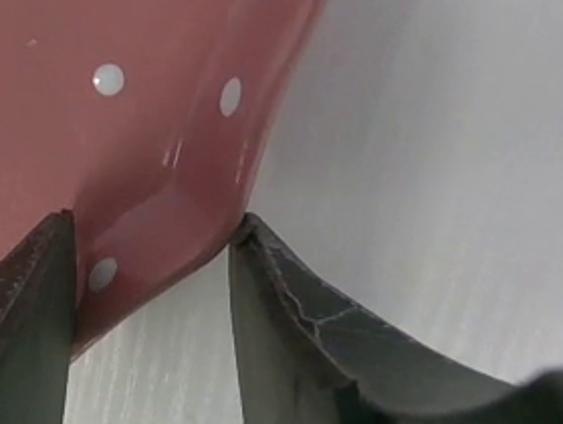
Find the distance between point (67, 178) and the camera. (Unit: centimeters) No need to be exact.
roughly 15cm

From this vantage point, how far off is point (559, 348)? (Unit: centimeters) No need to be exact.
roughly 18cm

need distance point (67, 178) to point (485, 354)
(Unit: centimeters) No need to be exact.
roughly 9cm

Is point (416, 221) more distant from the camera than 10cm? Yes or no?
yes

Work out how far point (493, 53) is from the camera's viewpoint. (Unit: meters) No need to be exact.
roughly 0.16m

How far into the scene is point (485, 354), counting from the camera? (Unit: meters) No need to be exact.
roughly 0.17m

